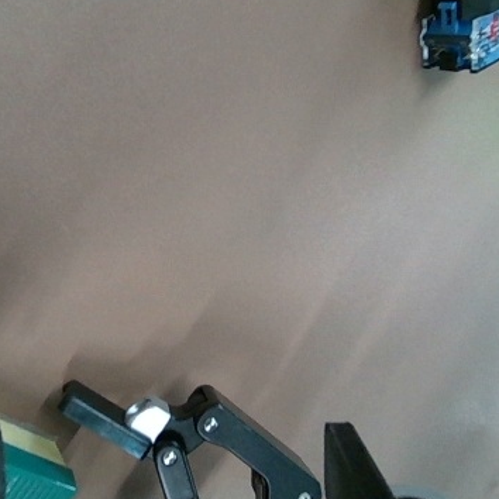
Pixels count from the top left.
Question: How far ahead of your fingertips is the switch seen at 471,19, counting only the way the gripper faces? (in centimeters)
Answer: approximately 9.8 cm

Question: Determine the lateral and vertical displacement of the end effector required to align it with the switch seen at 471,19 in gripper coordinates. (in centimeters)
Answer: right by 13.5 cm, up by 14.7 cm

